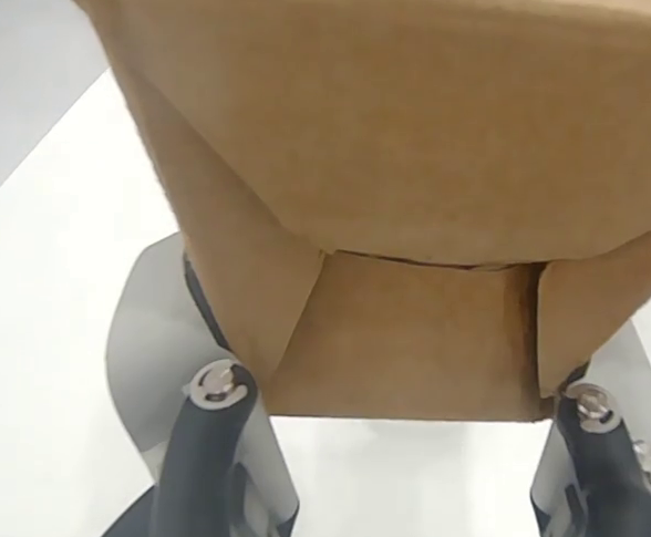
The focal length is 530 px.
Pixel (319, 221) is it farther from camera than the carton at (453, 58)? yes
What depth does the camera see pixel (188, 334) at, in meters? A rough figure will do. 0.10 m
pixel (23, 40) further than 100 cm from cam yes
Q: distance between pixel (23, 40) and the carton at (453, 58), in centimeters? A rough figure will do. 198 cm
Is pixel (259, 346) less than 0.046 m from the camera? no
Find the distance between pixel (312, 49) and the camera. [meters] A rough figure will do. 0.05 m
